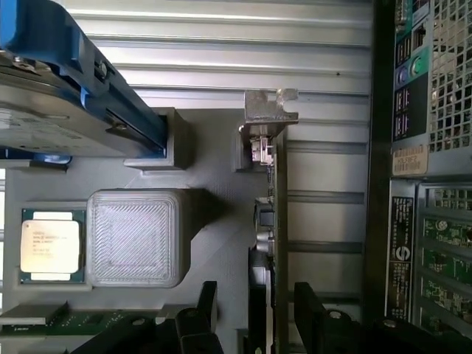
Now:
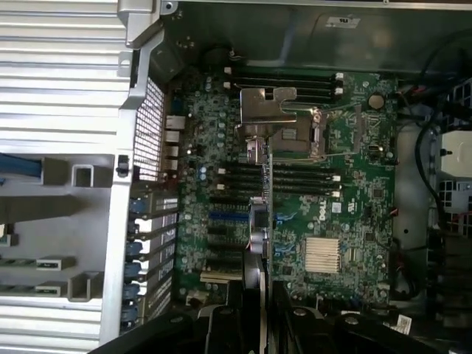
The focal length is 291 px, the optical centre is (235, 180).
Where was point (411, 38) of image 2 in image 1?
out of view
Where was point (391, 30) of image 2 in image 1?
out of view
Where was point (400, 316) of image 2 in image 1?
out of view
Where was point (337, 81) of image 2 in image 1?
out of view
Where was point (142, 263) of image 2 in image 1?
out of view
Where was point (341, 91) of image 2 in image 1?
out of view
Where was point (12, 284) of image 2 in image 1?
out of view
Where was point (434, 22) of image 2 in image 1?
out of view
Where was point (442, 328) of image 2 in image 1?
out of view
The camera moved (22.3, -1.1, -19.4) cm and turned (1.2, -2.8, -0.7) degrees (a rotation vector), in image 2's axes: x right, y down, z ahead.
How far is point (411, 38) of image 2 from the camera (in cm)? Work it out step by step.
In image 1: out of view, so can't triangulate
Depth by eye: about 30.3 cm
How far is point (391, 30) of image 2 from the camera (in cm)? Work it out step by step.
In image 1: out of view, so can't triangulate
Depth by eye: about 29.3 cm
